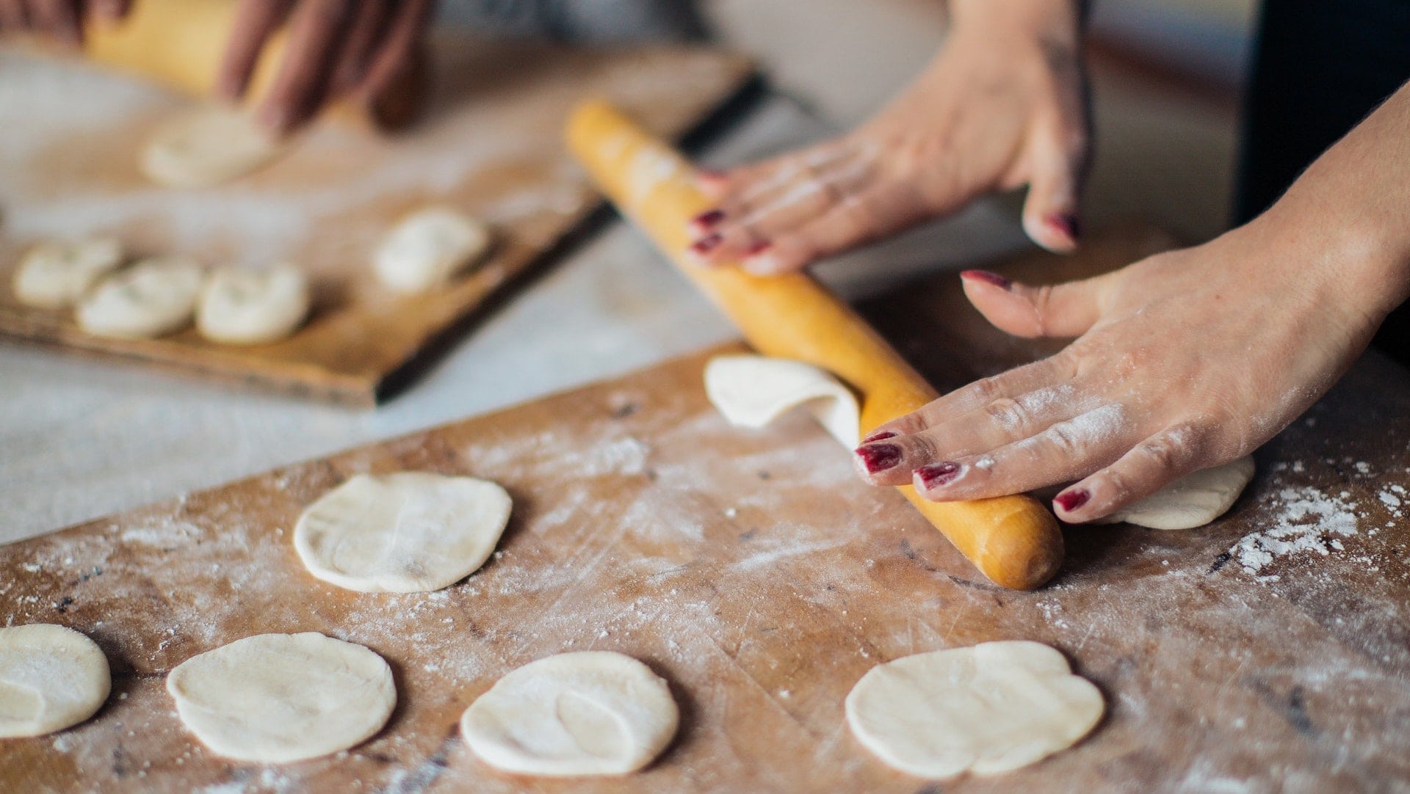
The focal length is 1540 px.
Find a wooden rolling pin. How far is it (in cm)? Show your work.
Location: (808, 338)
Edges: (576, 110), (1049, 574)
Span in pixels = sqrt((1049 - 576)^2 + (574 - 110)^2) = 663 px
Real span ≈ 25.7 cm
Depth = focal length * real span / span in pixels = 1540 * 25.7 / 663 = 59.7 cm
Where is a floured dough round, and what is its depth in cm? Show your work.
Location: (973, 708)
Edges: (849, 720), (1100, 700)
Span in pixels = sqrt((1100 - 849)^2 + (720 - 700)^2) = 252 px
Real span ≈ 7.4 cm
Depth = focal length * real span / span in pixels = 1540 * 7.4 / 252 = 45.2 cm
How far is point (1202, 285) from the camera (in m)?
0.52
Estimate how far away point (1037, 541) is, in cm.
48.6
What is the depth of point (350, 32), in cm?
79.0
